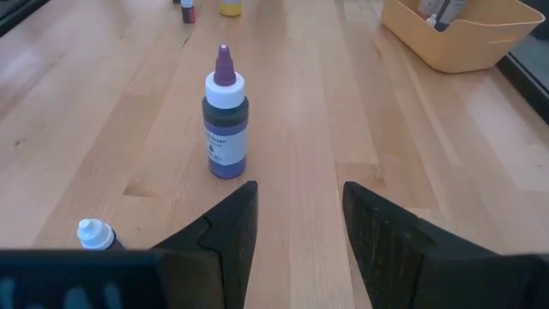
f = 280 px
* **nearer the camera, the tiny bottle at pixel 94,233 or the spot at 269,92:** the tiny bottle at pixel 94,233
* **camera distance the spot at 383,111 minus the spot at 273,202:** 9.2 centimetres
* **the spot at 111,235 camera depth:** 18.1 centimetres
* **point-to-point distance the spot at 269,92–the tiny bottle at pixel 94,233:** 22.9 centimetres
* **the spot at 470,213 z distance from camera:** 24.8 centimetres
* **range to the spot at 140,202:** 22.4 centimetres
* **the spot at 383,111 to the spot at 140,202 straight line:** 27.4 centimetres
* **the spot at 57,160 range from camera:** 24.2 centimetres
